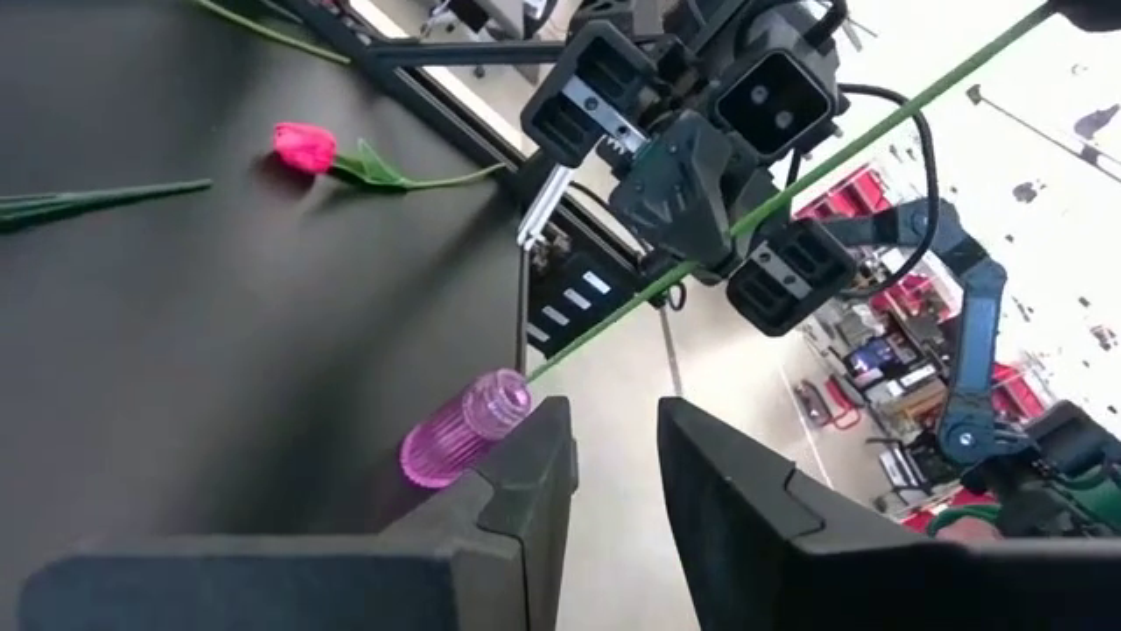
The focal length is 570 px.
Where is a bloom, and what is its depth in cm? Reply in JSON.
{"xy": [305, 142], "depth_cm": 43.3}
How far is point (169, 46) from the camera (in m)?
0.418
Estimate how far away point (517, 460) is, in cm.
7.7
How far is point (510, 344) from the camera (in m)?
0.532
